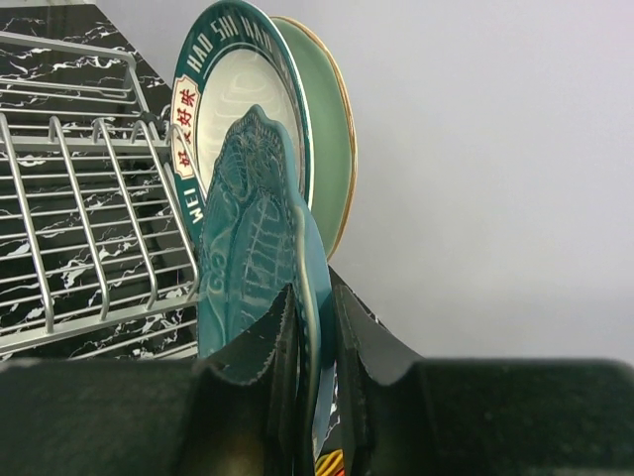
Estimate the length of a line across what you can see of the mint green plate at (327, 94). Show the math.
True size ≈ 12.6 cm
Opposite edges: (303, 25), (344, 227)
Size in the image = √((344 − 303)² + (227 − 25)²) = 206 px
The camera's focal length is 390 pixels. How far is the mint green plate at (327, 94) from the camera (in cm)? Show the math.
Depth = focal length × true size ÷ size in the image = 390 × 12.6 ÷ 206 = 23.9 cm
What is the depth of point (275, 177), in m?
0.17
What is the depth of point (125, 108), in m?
0.59
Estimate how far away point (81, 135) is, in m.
0.53
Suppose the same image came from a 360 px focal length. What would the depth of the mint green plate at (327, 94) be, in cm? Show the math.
Depth = focal length × true size ÷ size in the image = 360 × 12.6 ÷ 206 = 22.0 cm
